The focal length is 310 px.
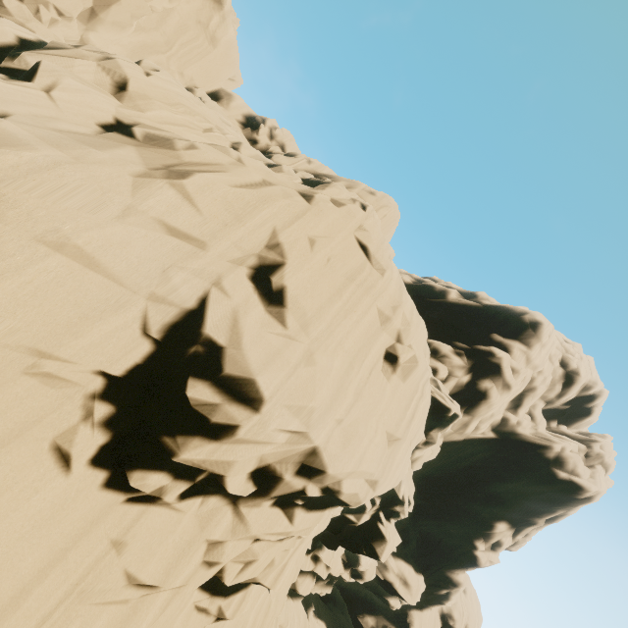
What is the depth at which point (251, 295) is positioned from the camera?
29.1ft

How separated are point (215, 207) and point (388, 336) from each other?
762cm

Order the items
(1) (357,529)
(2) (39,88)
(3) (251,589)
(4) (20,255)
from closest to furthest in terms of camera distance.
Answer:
(4) (20,255), (2) (39,88), (3) (251,589), (1) (357,529)

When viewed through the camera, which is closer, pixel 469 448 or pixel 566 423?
pixel 469 448

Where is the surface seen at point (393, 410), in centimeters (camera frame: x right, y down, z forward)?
(288, 347, 1129)

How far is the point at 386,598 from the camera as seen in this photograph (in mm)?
32500

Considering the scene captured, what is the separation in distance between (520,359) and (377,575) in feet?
79.4

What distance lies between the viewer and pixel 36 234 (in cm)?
582

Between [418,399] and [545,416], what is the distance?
28.9 meters

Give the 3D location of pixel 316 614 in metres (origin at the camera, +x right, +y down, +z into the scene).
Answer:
(0.25, 30.61, 31.95)

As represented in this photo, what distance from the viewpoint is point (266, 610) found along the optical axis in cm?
1523

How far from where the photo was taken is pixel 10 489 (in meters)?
6.07

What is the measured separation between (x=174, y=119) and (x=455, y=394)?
24.8 m

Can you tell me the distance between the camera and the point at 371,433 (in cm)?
998

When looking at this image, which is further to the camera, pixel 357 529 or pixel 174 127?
pixel 357 529

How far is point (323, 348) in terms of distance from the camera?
387 inches

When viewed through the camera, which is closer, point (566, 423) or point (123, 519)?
point (123, 519)

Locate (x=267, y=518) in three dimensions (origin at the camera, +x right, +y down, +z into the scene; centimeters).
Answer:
(-136, 596, 914)

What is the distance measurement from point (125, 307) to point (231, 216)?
336 cm

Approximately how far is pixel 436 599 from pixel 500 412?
24.8 metres

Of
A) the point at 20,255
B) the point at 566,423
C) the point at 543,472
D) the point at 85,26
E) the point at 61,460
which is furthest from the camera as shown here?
the point at 566,423

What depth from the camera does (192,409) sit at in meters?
7.48

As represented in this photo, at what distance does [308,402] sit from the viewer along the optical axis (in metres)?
8.41
